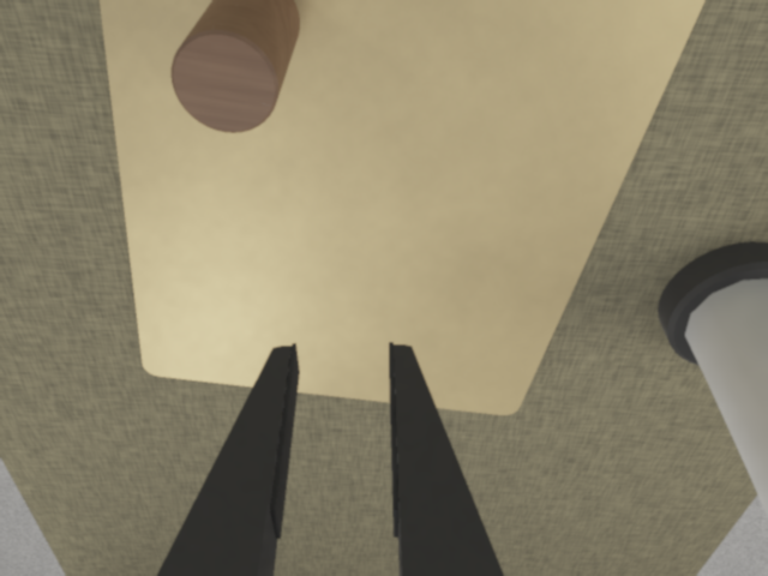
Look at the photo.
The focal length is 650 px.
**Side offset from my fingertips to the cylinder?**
Left 4.5 centimeters.

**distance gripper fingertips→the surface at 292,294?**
29.4 centimeters.

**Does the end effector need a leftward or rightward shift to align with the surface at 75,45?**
Left.

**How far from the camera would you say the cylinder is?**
24.2 centimeters.

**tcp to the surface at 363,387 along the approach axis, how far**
22.6 centimeters.

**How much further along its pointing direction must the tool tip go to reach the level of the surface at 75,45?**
23.3 centimeters.

